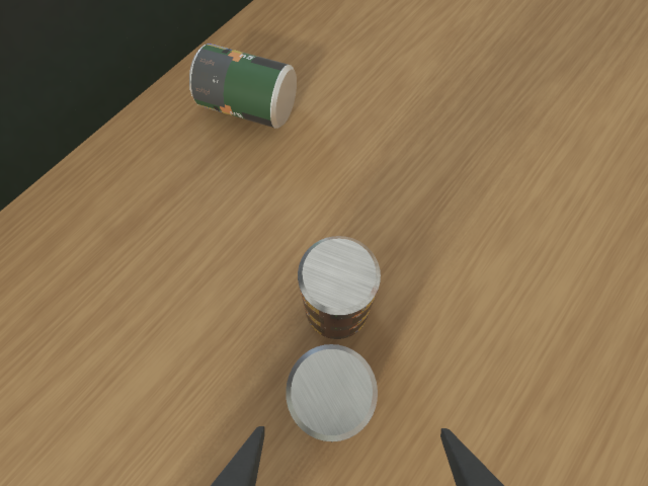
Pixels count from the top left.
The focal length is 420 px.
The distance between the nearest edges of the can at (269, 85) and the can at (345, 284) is 7.6 in.
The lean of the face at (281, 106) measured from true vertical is 0°.
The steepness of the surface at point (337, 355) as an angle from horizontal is 1°.
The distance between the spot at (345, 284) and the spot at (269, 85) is 10.3 in.
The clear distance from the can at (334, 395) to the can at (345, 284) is 0.9 in.
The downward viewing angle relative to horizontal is 68°.
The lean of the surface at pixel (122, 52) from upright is 0°.
